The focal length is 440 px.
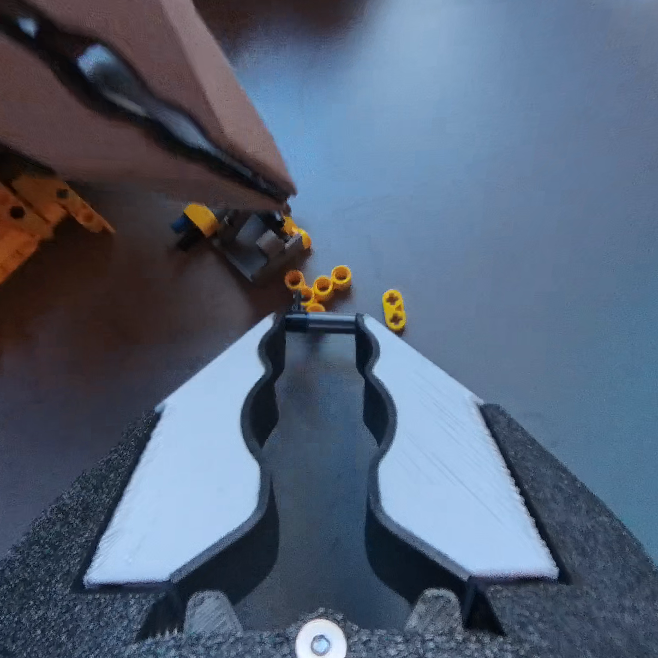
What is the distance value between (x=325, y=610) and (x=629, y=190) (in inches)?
7.62

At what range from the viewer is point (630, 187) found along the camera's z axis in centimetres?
17.9

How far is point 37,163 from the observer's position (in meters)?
0.12

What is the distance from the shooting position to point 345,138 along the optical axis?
0.20m

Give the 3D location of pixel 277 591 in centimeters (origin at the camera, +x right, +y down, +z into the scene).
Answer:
(-1.8, 9.1, 14.4)

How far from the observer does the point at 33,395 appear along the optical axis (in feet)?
0.56

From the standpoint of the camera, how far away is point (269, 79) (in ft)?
0.68

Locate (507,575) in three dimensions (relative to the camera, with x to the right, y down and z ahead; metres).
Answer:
(0.026, 0.036, 0.061)

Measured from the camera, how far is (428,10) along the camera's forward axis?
21.1 centimetres

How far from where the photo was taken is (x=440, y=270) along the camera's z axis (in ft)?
0.57

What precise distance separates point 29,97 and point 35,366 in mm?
103

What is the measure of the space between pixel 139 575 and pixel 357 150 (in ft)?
0.58

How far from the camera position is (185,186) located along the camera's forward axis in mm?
130

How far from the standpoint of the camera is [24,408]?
0.558ft

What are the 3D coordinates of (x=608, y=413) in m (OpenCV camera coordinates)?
(0.098, 0.031, 0.154)
